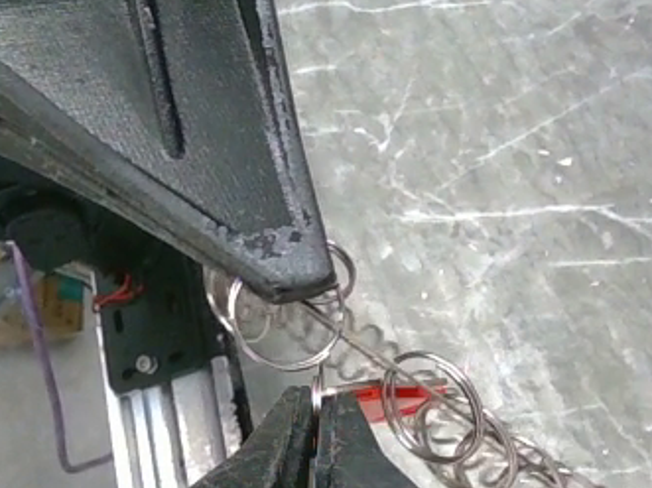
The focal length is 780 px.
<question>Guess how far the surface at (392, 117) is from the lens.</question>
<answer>It's about 18.1 in away.</answer>
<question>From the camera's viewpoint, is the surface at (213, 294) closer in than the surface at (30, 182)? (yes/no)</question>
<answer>No</answer>
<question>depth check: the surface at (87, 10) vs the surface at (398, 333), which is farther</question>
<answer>It's the surface at (398, 333).</answer>
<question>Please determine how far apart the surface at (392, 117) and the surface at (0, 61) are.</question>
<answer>They're about 13.1 in apart.</answer>
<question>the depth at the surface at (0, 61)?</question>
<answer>The depth is 5.7 in.</answer>
